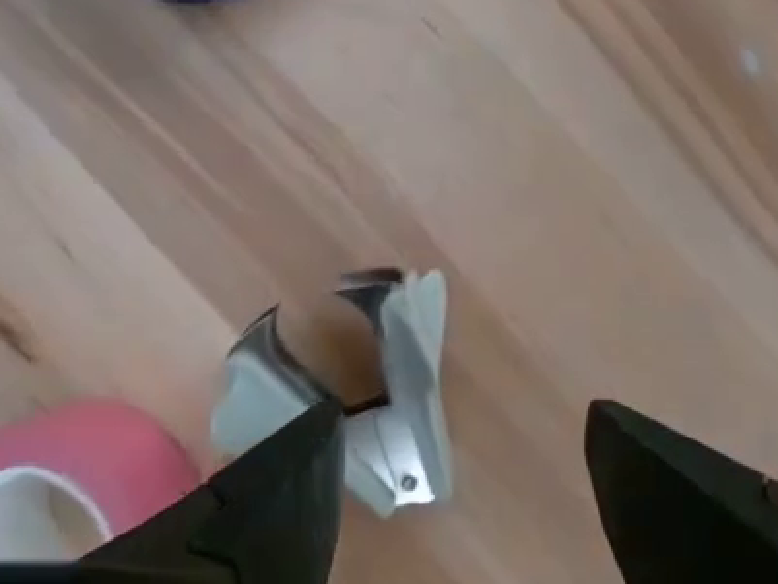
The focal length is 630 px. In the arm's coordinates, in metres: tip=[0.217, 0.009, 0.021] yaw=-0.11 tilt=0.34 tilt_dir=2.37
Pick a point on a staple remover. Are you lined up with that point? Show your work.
Staple remover: pixel (416, 390)
Going straight down, the gripper lands at: (503, 375)
Offset right in the image ≈ -0.016 m
Offset up in the image ≈ -0.001 m
Image right, in the arm's axes = (cos(yaw), sin(yaw)) = (cos(-0.11), sin(-0.11)) = (0.994, -0.110)
Image up, in the arm's axes = (-sin(yaw), cos(yaw)) = (0.110, 0.994)
Move = offset right × image right + offset up × image up = -0.016 × (0.994, -0.110) + (-0.001) × (0.110, 0.994) = (-0.016, 0.001) m
New position = tip + move = (0.217, 0.009) + (-0.016, 0.001) = (0.201, 0.010) m
Distance to move = √((-0.016)² + 0.001²) = 0.016 m
Lined up (within 0.02 m)? 0.016 < 0.02, so yes
